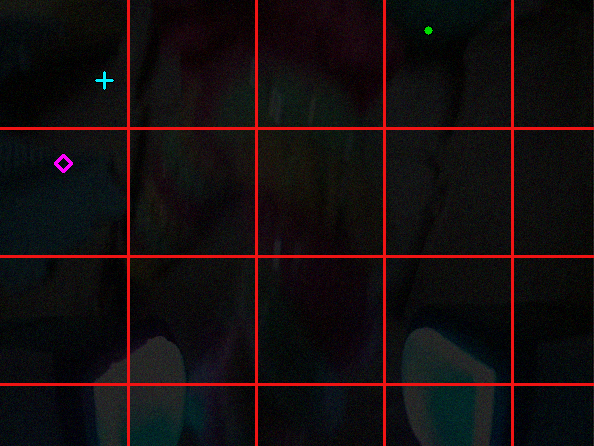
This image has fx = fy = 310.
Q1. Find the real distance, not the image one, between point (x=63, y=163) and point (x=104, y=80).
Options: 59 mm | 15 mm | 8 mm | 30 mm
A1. 30 mm

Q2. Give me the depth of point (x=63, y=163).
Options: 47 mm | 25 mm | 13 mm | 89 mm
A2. 89 mm

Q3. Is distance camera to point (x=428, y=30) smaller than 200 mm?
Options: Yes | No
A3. Yes

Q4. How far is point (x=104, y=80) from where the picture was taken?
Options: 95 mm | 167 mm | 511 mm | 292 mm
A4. 95 mm

